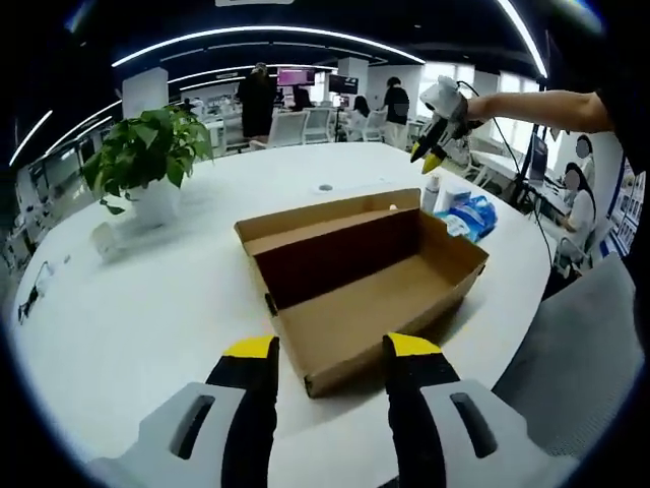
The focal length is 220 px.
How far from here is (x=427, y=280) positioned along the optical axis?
335 millimetres

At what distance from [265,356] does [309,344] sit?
0.17m

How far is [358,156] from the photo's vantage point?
3.013 feet

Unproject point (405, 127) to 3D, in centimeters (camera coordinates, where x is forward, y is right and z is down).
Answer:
(334.8, 133.2, -206.1)

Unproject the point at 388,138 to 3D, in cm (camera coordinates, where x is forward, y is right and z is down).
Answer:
(321.2, 93.6, -170.8)

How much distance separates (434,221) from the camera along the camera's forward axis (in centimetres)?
33.0

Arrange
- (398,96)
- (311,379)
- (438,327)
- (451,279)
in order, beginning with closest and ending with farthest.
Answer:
1. (311,379)
2. (438,327)
3. (451,279)
4. (398,96)

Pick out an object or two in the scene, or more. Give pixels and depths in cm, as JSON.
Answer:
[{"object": "brown cardboard shoe box", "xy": [376, 285], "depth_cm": 32.3}, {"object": "large round white worktop", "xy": [151, 296], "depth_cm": 26.1}, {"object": "white cap", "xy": [434, 181], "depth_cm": 43.4}, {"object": "white pot", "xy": [156, 203], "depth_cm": 38.5}]

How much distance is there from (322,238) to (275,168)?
0.57 metres

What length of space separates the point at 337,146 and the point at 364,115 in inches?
91.80

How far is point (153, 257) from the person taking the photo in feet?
1.09

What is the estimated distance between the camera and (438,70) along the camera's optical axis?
3.65 m

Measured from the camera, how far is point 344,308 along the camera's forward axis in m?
0.29

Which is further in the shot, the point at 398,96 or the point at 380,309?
the point at 398,96

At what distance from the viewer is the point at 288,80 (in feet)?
8.51

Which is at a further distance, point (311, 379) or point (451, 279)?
point (451, 279)

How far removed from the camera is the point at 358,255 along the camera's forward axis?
12.76 inches

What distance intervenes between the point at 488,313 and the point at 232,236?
50.0 cm
